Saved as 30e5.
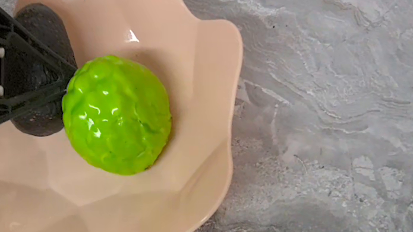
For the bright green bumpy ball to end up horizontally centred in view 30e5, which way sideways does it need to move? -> right
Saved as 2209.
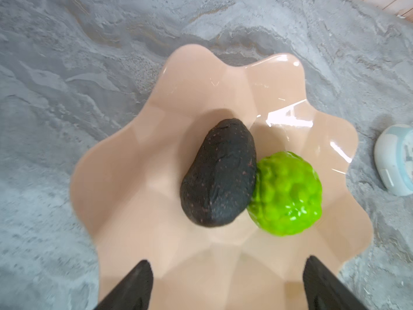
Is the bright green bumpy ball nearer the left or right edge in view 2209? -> right
